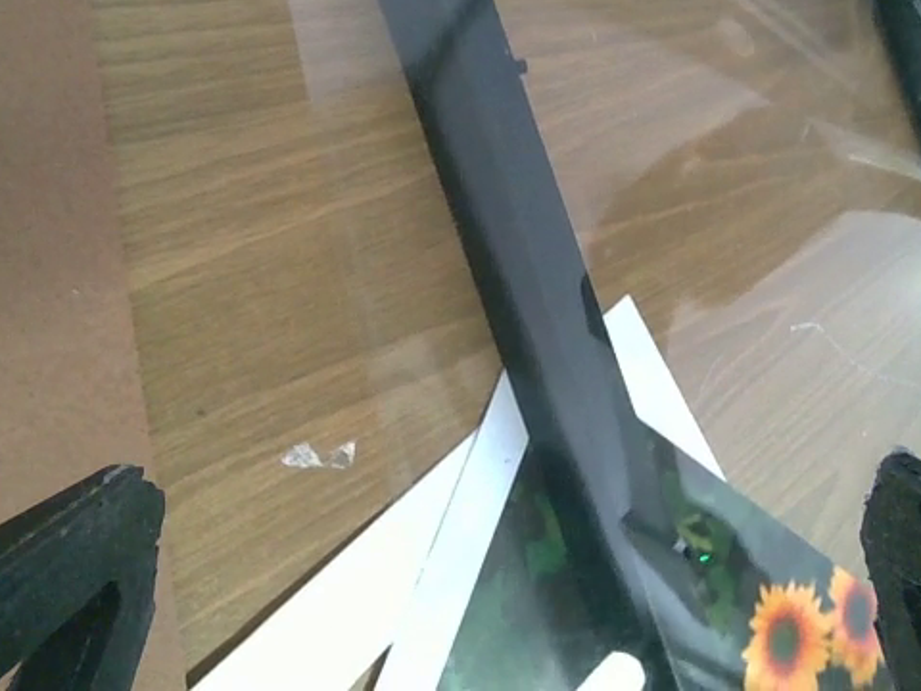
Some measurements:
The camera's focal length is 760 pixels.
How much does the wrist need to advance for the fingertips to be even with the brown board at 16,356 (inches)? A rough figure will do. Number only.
2
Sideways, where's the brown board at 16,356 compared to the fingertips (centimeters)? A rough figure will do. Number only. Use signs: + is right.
-9
